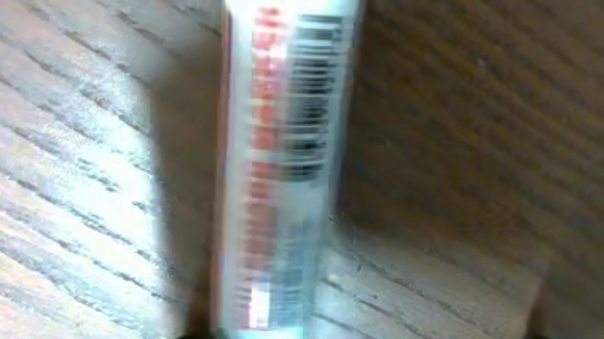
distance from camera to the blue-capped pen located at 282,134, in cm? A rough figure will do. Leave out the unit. 7
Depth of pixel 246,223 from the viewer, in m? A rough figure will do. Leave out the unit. 0.08
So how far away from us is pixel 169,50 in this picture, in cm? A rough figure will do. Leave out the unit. 7
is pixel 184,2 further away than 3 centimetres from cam yes
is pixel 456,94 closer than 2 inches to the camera no
